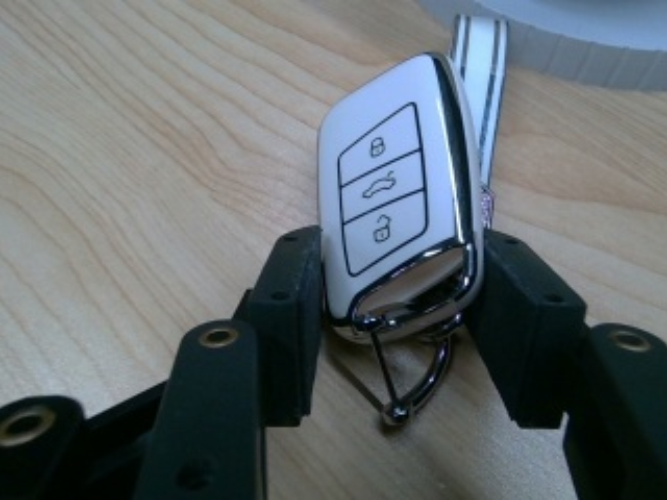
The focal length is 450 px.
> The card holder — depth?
I don't see the card holder anywhere in the frame.
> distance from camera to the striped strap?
It's about 12.5 cm away.
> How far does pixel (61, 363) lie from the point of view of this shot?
10.7 cm from the camera.
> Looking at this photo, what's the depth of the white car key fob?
About 8.7 cm from the camera.
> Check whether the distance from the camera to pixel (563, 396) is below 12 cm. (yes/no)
Yes.
